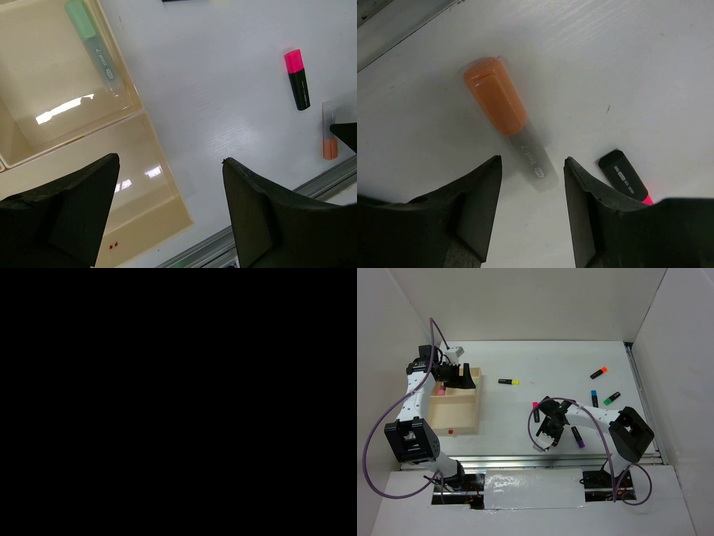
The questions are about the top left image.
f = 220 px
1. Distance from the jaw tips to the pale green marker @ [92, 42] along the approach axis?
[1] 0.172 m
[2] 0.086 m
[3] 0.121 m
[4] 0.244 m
[1]
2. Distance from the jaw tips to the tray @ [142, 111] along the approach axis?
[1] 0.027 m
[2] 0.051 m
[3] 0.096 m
[3]
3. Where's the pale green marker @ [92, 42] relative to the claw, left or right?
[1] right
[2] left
[2]
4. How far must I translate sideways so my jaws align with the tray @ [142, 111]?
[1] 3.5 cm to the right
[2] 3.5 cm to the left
[2]
